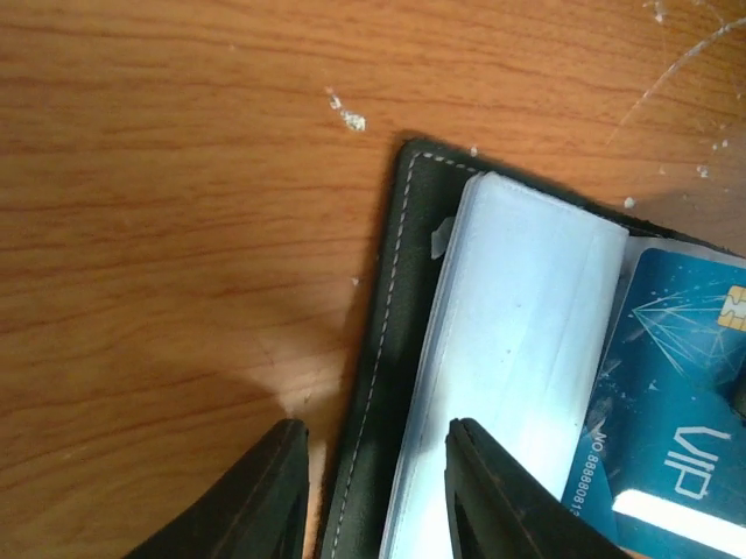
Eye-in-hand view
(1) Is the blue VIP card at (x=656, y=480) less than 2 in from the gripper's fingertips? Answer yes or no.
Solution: No
